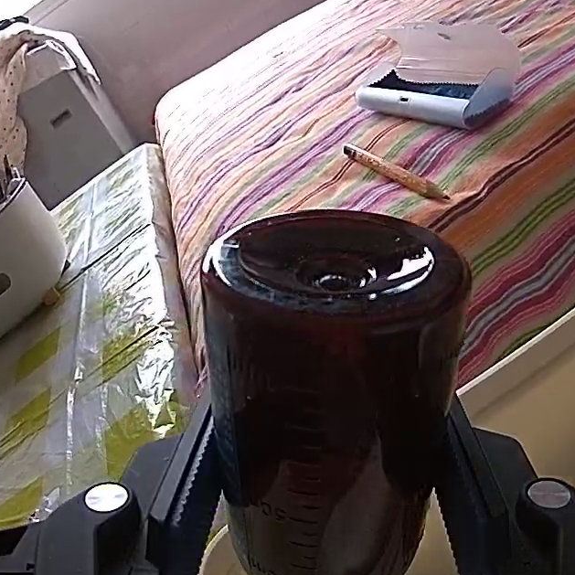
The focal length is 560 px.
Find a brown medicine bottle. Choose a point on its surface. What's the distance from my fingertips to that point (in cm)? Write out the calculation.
Where the fingertips would meet: at (332, 404), depth ≈ 12.9 cm
Brown medicine bottle: at (328, 414), depth ≈ 7.8 cm
Forward = object depth − fingertip depth = 7.8 − 12.9 = -5.1 cm
Right of the fingertips ≈ -0.1 cm
Down from the fingertips ≈ -1.3 cm
Straight-line distance = √(forward² + right² + down²) = √((-5.1)² + (-0.1)² + (-1.3)²) = 5.3 cm
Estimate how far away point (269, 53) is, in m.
1.099
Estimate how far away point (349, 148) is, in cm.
42.5
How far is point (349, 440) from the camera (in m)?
0.079
